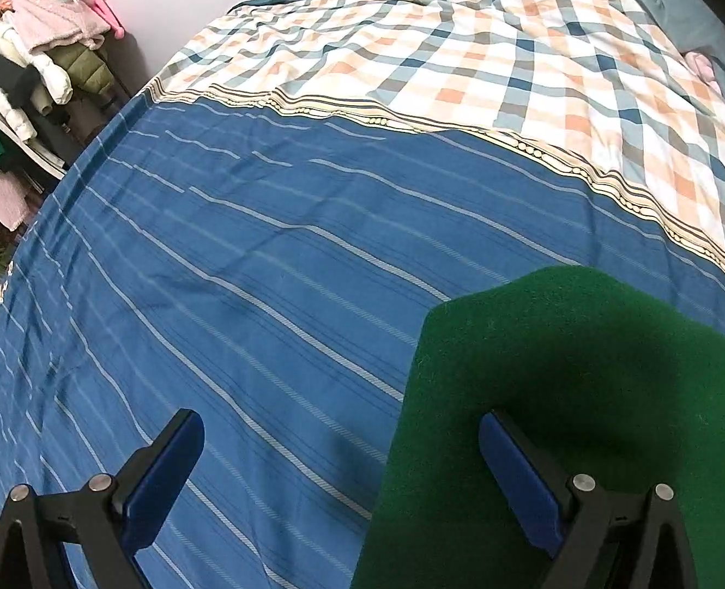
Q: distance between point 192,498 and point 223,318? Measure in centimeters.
around 13.1 cm
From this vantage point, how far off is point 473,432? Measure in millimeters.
around 110 mm
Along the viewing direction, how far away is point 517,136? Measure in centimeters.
around 26.3 cm
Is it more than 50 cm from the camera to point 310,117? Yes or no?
no
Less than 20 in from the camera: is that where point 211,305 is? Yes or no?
yes
